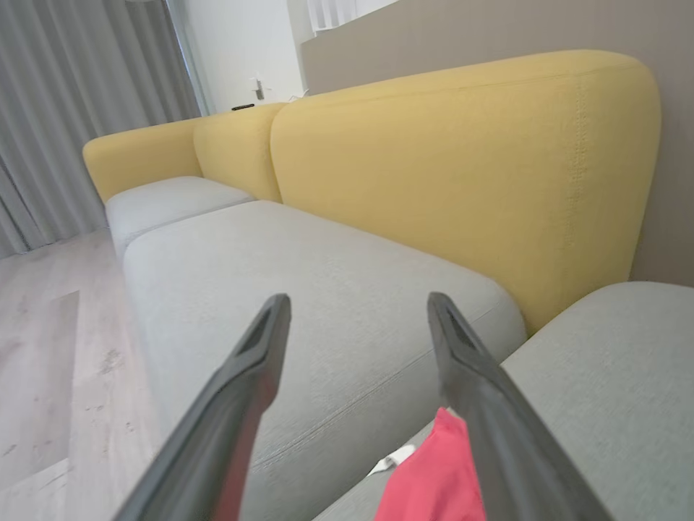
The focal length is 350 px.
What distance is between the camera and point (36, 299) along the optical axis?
1730 millimetres

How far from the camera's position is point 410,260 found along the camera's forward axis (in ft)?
2.283

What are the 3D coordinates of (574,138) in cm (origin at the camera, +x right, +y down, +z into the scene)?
(32.8, -17.6, 50.1)

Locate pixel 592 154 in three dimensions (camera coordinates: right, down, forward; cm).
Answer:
(35.7, -15.4, 50.2)

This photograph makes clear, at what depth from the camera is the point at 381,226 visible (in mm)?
908

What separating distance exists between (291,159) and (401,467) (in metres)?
1.098

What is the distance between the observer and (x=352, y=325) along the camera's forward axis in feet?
1.687

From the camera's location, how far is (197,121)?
2280mm

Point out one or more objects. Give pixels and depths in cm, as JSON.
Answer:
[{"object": "garment", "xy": [432, 477], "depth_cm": 27.0}, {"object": "yellow backrest", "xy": [472, 166], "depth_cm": 63.0}]

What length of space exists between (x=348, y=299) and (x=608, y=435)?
14.78 inches

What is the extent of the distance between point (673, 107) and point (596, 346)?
51.6 cm

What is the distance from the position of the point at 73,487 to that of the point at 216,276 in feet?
1.887

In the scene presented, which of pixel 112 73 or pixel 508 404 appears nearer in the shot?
pixel 508 404

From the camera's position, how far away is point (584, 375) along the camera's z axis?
13.71 inches

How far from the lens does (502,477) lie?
58 millimetres

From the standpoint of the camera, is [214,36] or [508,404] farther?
[214,36]

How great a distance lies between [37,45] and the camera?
2.399 m

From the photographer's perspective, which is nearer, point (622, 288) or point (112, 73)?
point (622, 288)
